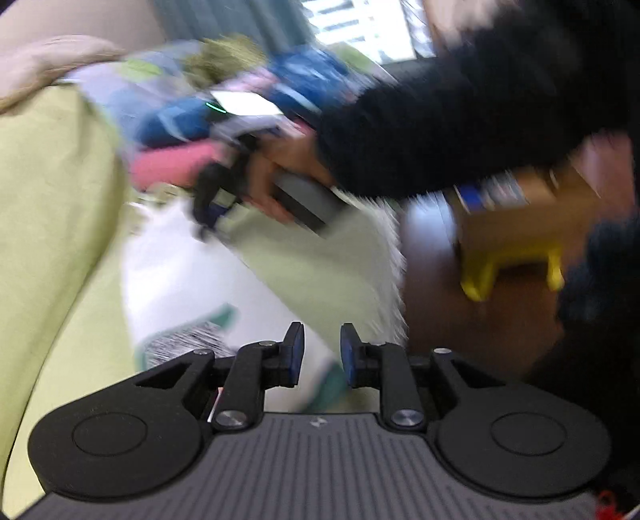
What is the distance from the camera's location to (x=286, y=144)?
25.0 centimetres

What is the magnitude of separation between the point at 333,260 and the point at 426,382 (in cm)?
27.0

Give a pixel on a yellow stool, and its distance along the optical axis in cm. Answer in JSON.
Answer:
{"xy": [486, 265], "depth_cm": 61.3}

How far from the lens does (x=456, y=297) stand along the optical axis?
0.726 metres

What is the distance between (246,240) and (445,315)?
20.97 inches

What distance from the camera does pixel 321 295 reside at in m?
0.317

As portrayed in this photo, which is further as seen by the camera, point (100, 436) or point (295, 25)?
point (295, 25)

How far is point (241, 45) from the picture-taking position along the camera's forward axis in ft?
2.669

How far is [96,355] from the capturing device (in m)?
0.337

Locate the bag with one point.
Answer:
(192,275)

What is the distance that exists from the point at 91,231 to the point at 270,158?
19.58 inches

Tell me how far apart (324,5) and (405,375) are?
10.931 ft

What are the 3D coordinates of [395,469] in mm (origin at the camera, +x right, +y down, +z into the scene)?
(13, 38, 44)

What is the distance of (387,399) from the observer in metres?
0.067

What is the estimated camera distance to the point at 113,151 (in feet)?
1.787

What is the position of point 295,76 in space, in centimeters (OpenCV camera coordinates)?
(-6.1, -41.1, 57.0)

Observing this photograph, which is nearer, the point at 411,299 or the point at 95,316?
the point at 95,316

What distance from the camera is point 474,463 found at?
0.041 metres

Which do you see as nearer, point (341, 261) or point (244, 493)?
point (244, 493)
